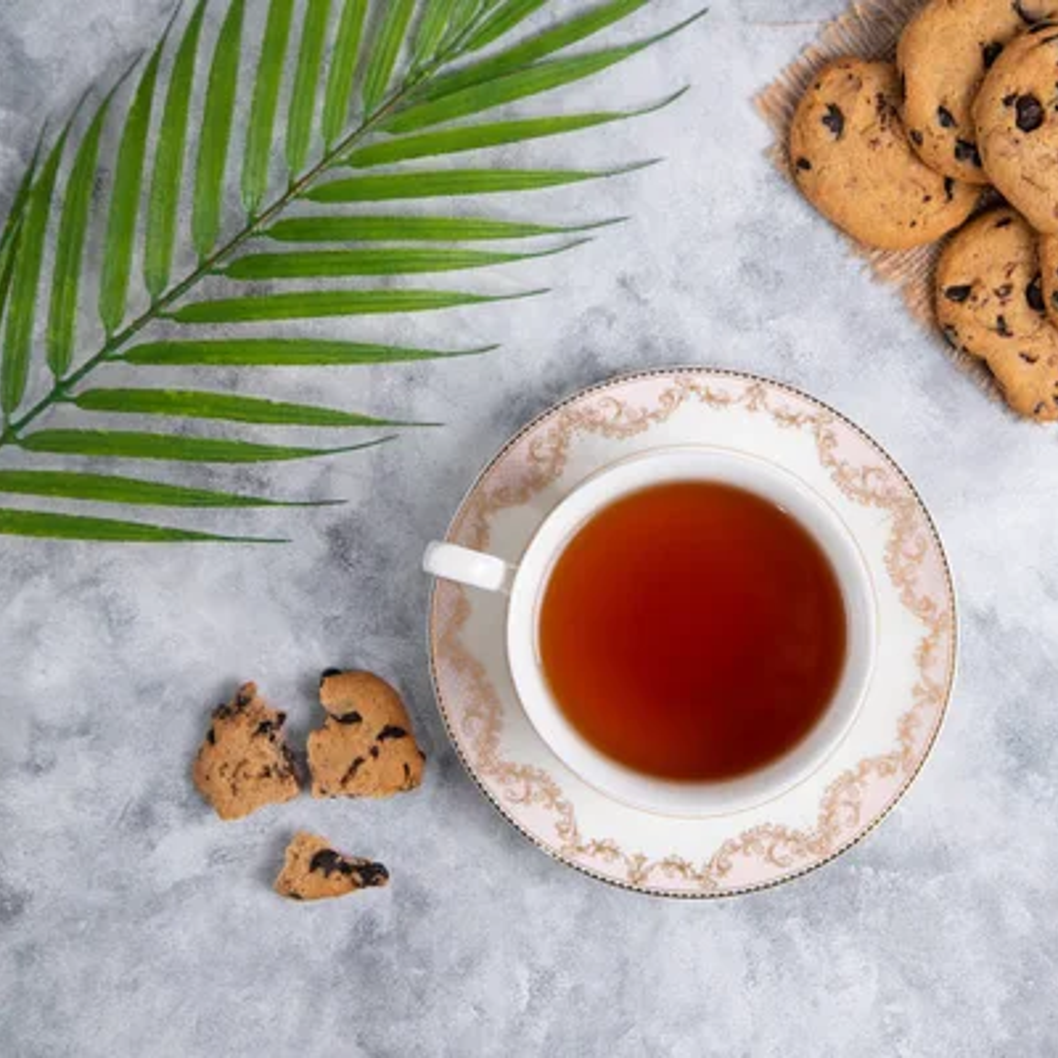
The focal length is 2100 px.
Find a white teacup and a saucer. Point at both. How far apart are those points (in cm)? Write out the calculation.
White teacup: pixel (546, 564), depth ≈ 53.4 cm
Saucer: pixel (868, 733), depth ≈ 57.7 cm
Gap across the image ≈ 9.9 cm
Depth gap = 57.7 − 53.4 = 4.3 cm
Distance = √(gap across the image² + depth gap²) = √(9.9² + 4.3²) = 10.8 cm
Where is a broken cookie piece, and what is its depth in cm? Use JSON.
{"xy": [247, 757], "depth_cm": 59.9}
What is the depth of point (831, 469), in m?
0.57
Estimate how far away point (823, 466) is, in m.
0.57
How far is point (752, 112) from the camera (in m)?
0.60
